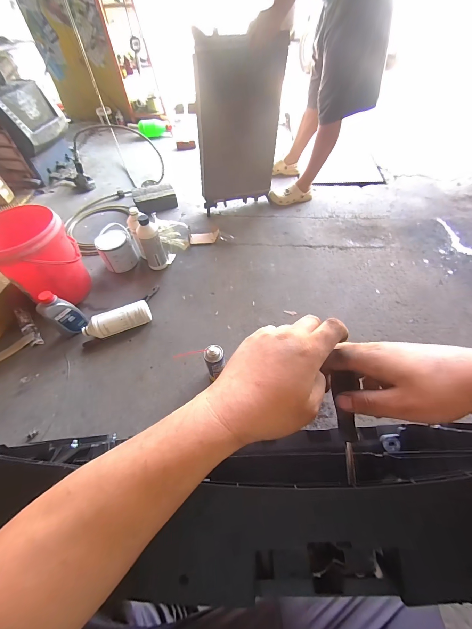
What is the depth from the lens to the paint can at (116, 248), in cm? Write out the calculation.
Opposite edges: (106, 225), (127, 272)
Actual size across the view: about 23.0 cm
Size in pixels = sqrt((127 - 106)^2 + (272 - 225)^2) = 51 px
Focal length: about 260 px
Depth = focal length * actual size / size in pixels = 260 * 23.0 / 51 = 117.3 cm
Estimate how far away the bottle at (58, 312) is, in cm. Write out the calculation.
Opposite edges: (38, 295), (82, 329)
Actual size across the view: about 19.9 cm
Size in pixels = sqrt((82 - 38)^2 + (329 - 295)^2) = 56 px
Depth = focal length * actual size / size in pixels = 260 * 19.9 / 56 = 92.4 cm
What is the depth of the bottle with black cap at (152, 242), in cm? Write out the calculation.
Opposite edges: (140, 215), (160, 270)
Actual size across the view: about 25.4 cm
Size in pixels = sqrt((160 - 140)^2 + (270 - 215)^2) = 59 px
Depth = focal length * actual size / size in pixels = 260 * 25.4 / 59 = 111.9 cm
